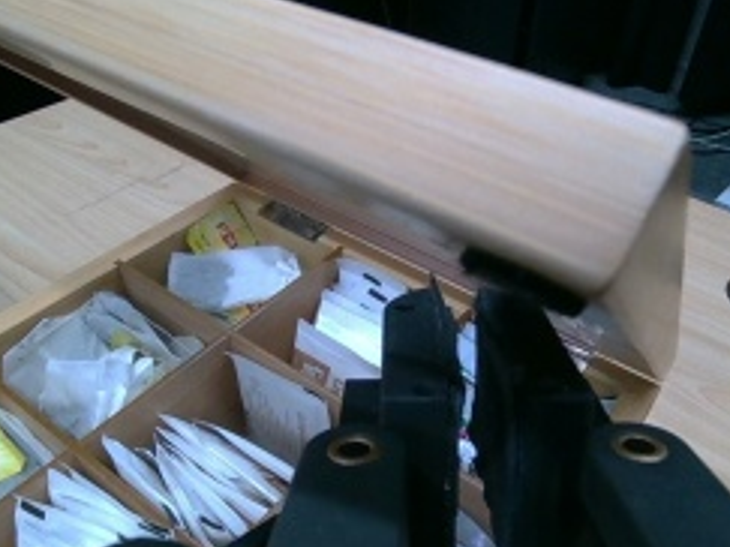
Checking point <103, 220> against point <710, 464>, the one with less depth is point <710, 464>.
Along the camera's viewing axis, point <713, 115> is 210.8 centimetres out.
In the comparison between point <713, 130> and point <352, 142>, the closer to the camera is point <352, 142>.
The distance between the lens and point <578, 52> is 213.9 centimetres.
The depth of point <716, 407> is 32.6 centimetres.
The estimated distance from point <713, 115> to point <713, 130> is 12.3 centimetres.
